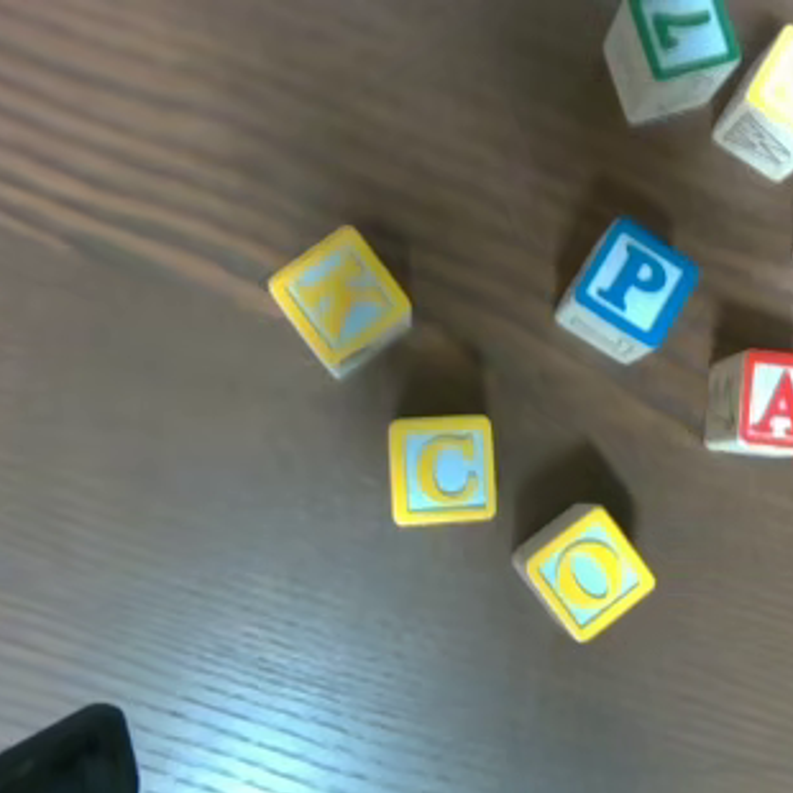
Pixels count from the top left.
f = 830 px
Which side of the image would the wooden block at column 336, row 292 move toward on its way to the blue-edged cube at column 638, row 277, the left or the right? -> right
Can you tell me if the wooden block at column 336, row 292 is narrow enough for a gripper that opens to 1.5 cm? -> no
